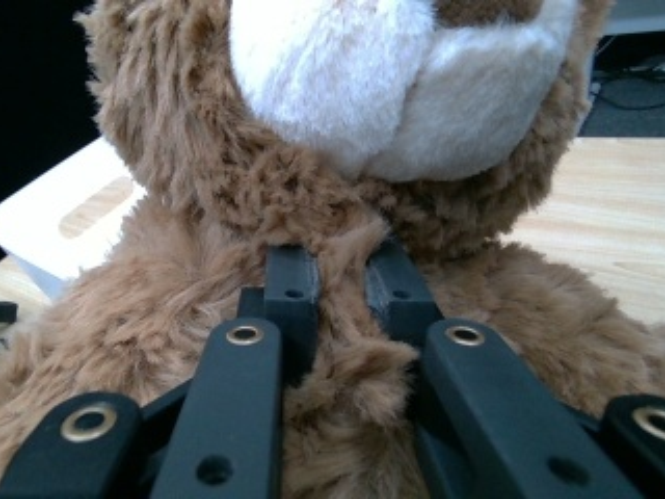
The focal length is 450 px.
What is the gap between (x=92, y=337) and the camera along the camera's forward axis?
3.48 inches

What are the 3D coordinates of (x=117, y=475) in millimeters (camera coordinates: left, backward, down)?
(24, -48, 25)

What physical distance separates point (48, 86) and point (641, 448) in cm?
139.6

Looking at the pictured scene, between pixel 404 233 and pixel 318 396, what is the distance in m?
0.05

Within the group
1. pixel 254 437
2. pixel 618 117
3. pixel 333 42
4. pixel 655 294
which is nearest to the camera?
pixel 254 437

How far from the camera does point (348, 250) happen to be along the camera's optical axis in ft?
0.30

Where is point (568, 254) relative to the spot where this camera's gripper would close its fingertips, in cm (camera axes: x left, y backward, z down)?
(-17.6, -24.0, -0.2)

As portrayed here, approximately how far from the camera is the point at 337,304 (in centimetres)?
8.6

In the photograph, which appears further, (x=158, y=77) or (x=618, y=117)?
(x=618, y=117)

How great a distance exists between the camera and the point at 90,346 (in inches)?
3.44

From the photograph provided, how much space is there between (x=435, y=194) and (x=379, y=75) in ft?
0.11

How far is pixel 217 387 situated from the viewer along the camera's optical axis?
60 mm

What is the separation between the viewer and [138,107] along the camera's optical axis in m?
0.09

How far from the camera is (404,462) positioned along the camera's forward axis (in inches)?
3.05

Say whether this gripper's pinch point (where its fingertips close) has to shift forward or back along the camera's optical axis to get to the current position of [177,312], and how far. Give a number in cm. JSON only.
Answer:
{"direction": "back", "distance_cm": 2.1}

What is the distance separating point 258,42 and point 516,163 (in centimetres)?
6.1

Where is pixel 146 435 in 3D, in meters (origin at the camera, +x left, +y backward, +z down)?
(0.025, -0.059, 0.025)

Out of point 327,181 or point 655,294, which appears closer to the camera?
point 327,181

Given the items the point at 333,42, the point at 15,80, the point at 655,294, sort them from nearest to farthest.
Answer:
the point at 333,42 → the point at 655,294 → the point at 15,80

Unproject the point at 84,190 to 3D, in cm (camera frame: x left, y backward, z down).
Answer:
(22.1, -38.2, -5.3)

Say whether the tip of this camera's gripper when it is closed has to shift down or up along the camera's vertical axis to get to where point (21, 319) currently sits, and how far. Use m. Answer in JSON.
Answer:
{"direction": "down", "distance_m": 0.071}

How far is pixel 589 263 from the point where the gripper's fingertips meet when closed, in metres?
0.29

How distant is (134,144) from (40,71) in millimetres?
1293

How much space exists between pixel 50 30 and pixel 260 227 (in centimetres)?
130.5

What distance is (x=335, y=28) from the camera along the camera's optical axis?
0.252 ft

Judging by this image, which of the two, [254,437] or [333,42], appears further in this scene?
[333,42]

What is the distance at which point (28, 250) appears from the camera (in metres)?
0.31
